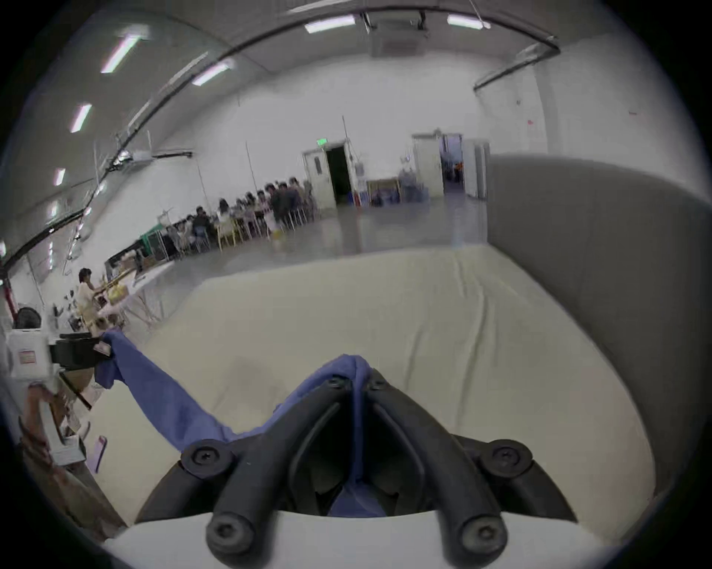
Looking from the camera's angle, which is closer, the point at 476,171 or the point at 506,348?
the point at 506,348

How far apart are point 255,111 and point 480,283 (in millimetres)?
8262

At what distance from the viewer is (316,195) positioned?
664.2 cm

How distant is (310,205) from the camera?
534.8 cm

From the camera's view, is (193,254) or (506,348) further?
(193,254)

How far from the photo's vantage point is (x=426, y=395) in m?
0.411

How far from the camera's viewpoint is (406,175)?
571.3cm

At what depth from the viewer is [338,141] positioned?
5664 millimetres

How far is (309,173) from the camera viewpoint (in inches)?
246.76

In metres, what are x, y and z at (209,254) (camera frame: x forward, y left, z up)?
(4.765, 3.941, 0.822)

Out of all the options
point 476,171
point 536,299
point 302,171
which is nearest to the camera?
point 536,299

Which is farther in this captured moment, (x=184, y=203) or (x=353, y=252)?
(x=184, y=203)

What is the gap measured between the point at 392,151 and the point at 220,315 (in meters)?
6.759

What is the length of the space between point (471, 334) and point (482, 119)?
8.024 metres

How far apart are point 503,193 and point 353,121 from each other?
256.82 inches

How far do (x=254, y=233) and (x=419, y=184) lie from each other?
16.470ft

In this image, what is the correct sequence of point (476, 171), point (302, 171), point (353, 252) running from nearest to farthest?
1. point (353, 252)
2. point (476, 171)
3. point (302, 171)

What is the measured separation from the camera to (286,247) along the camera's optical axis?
362.5 cm

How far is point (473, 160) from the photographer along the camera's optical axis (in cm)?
484.3

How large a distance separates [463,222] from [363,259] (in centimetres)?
322.9

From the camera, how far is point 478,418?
329mm

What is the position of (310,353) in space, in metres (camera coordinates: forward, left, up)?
(0.588, 0.134, -0.203)

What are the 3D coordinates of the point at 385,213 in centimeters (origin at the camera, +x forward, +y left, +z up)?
(495.0, -73.4, 173.7)
